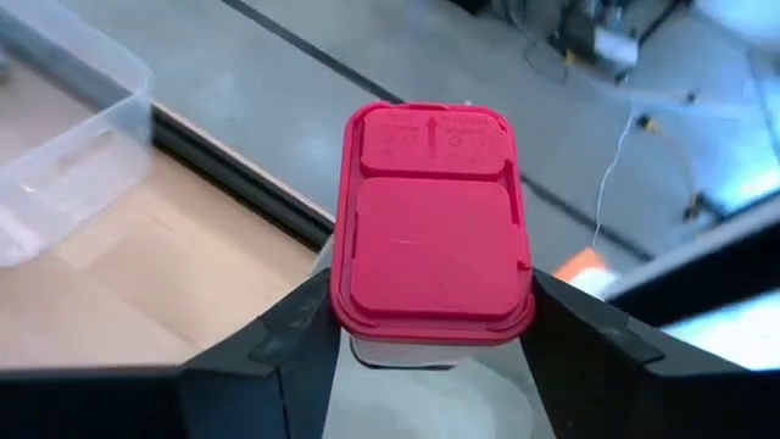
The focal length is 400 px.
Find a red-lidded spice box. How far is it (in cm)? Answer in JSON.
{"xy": [432, 220], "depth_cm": 9.1}
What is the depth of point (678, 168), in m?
2.25
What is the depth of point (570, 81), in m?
2.36
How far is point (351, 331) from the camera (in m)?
0.09
